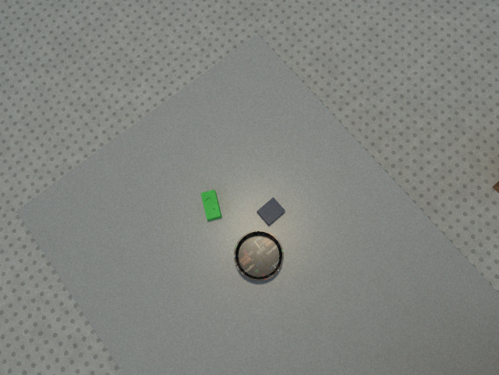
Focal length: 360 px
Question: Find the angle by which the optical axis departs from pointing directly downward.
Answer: ~12°

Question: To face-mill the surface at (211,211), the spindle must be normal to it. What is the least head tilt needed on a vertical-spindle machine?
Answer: ~1°

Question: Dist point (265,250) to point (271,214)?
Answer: ~10 cm

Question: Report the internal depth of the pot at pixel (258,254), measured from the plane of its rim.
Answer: ~7 cm

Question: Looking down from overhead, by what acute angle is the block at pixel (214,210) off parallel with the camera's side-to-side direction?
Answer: ~76°

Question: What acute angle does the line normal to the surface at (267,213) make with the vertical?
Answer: ~0°

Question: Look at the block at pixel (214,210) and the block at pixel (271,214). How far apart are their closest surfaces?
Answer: ~10 cm

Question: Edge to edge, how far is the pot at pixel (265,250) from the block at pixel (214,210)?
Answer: ~8 cm

